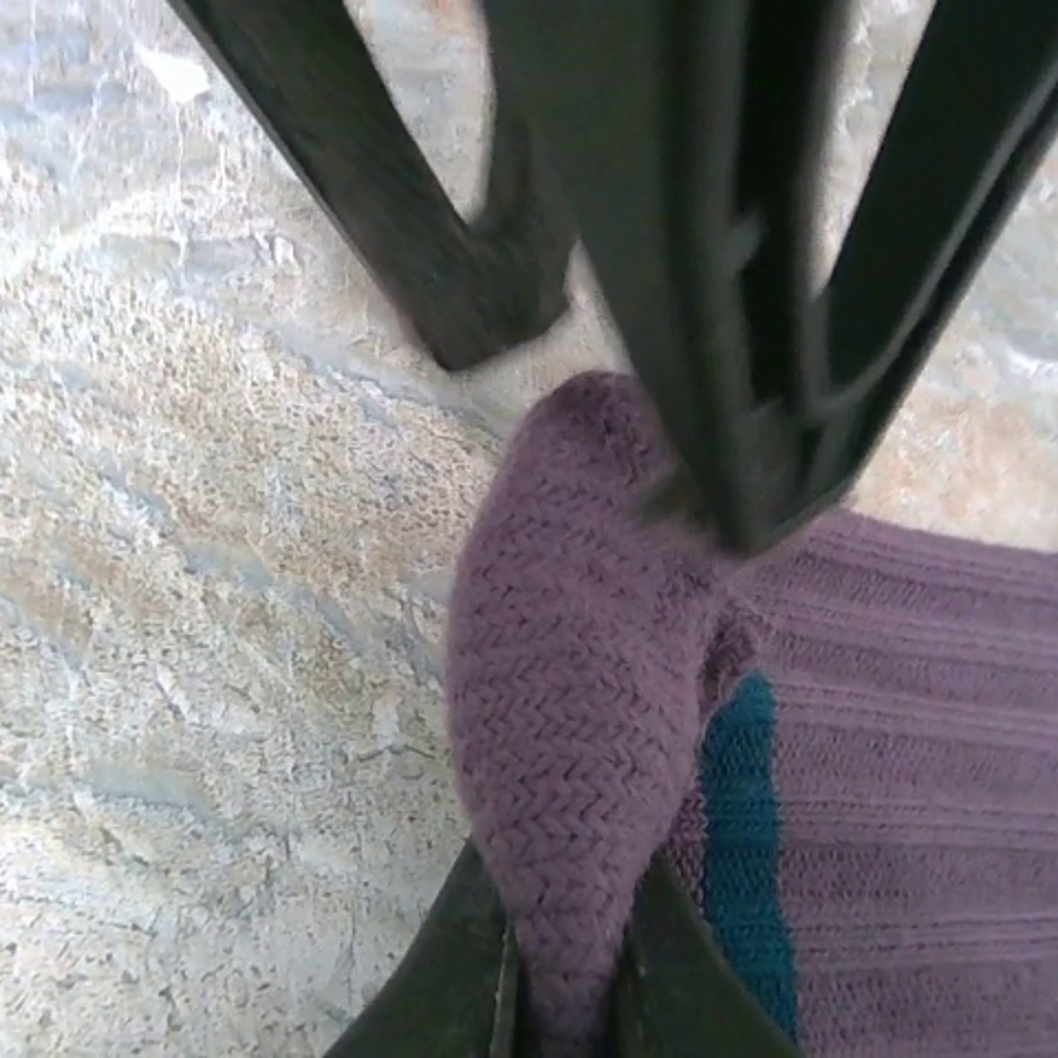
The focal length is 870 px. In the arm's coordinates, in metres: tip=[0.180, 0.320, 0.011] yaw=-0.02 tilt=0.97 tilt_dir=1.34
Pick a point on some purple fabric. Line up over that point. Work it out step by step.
Purple fabric: at (1006, 748)
Spot straight below the gripper: (560, 845)
Offset right in the picture ≈ 0.070 m
Offset up in the picture ≈ 0.017 m
Picture right, in the arm's axes = (cos(yaw), sin(yaw)) = (cos(-0.02), sin(-0.02)) = (1.000, -0.020)
Picture up, in the arm's axes = (-sin(yaw), cos(yaw)) = (0.020, 1.000)
Move = offset right × picture right + offset up × picture up = 0.070 × (1.000, -0.020) + 0.017 × (0.020, 1.000) = (0.070, 0.016) m
Goal = tip + move = (0.180, 0.320) + (0.070, 0.016) = (0.250, 0.336) m
Length of the move = √(0.070² + 0.016²) = 0.072 m
Lined up to begin with (within 0.02 m)? 0.072 ≥ 0.02, so no
